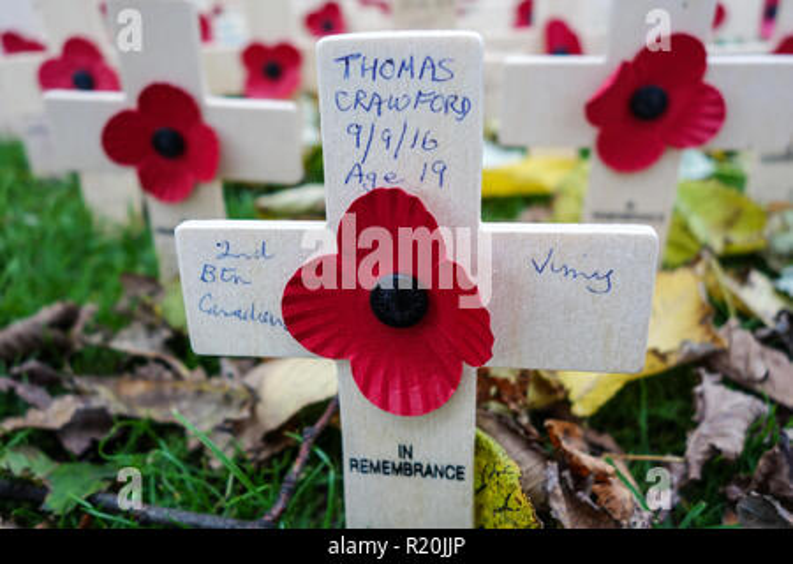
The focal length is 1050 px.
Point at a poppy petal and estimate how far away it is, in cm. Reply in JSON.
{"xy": [629, 148], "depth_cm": 23.8}
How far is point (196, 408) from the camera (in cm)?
21.6
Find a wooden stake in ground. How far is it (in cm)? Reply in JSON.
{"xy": [508, 265], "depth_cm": 16.6}
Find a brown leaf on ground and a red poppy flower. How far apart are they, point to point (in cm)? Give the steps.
Brown leaf on ground: at (171, 399), depth: about 21.8 cm
Red poppy flower: at (392, 305), depth: about 16.1 cm
Offset in the image plane: about 5.1 cm
Depth offset = 21.8 - 16.1 = 5.7 cm
Total distance = sqrt(offset in the image plane^2 + depth offset^2) = sqrt(5.1^2 + 5.7^2) = 7.6 cm
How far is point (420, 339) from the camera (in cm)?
16.5
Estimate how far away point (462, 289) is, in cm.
15.8
